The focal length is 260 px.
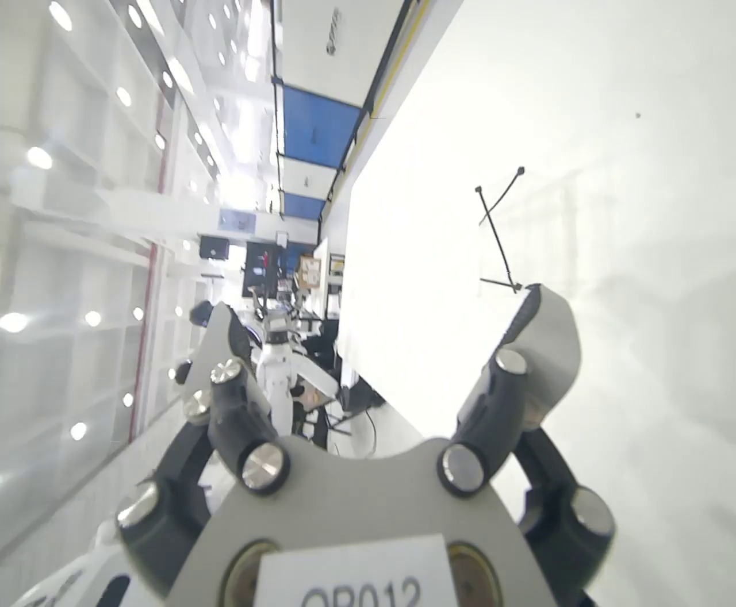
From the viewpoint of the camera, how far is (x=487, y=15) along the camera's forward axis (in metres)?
0.291

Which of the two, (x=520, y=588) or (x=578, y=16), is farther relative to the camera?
(x=578, y=16)

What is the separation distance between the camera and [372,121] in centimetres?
248.7

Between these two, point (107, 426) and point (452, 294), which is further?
point (107, 426)

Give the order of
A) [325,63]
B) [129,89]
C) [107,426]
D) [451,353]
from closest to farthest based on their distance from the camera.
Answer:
[451,353] < [325,63] < [129,89] < [107,426]

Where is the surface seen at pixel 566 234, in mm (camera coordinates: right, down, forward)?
(136, -38, 191)

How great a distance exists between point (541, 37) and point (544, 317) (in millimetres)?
279

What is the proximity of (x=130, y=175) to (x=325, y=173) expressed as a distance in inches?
100.60

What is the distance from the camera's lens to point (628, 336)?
149 mm

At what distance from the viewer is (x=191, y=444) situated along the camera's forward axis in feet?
0.242

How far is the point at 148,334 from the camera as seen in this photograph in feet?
13.946

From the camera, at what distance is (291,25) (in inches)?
67.95

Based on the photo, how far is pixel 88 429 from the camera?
341.2 cm

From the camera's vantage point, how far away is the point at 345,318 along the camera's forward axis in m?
0.901

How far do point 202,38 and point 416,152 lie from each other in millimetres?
4964

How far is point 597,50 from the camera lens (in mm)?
179

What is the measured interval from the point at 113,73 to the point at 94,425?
445.8 centimetres

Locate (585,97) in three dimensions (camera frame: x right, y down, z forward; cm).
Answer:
(14.6, -13.7, 18.7)

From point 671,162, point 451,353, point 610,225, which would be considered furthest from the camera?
point 451,353

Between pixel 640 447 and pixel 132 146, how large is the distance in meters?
5.050

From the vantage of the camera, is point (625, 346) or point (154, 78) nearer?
point (625, 346)

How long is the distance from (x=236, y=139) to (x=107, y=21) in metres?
1.835

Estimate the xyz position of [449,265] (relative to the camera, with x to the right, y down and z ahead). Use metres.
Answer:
(0.086, -0.027, 0.343)
